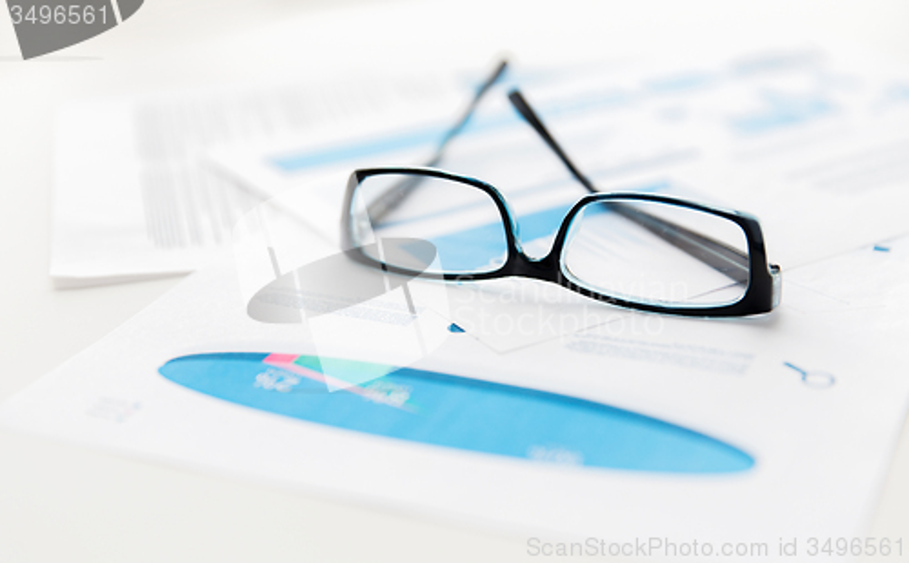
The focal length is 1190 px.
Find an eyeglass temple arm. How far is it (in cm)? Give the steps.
Location: (642, 218)
Edge pixels: (509, 100), (746, 282)
Size in pixels = √((746 − 509)² + (282 − 100)²) = 299 px
Real size ≈ 9.4 cm
Distance from the camera = focal length × real size ÷ size in pixels = 1190 × 9.4 ÷ 299 = 37.4 cm
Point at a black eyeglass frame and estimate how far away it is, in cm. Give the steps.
Location: (553, 262)
Edge pixels: (346, 211), (779, 280)
Size in pixels = √((779 − 346)² + (280 − 211)²) = 438 px
Real size ≈ 12.9 cm
Distance from the camera = focal length × real size ÷ size in pixels = 1190 × 12.9 ÷ 438 = 35.0 cm
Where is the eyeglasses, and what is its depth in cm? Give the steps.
Location: (582, 246)
Edge pixels: (346, 202), (779, 275)
Size in pixels = √((779 − 346)² + (275 − 202)²) = 439 px
Real size ≈ 14.3 cm
Distance from the camera = focal length × real size ÷ size in pixels = 1190 × 14.3 ÷ 439 = 38.8 cm
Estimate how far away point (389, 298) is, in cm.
37.2
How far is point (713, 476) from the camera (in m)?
0.296
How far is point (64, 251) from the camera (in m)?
0.417
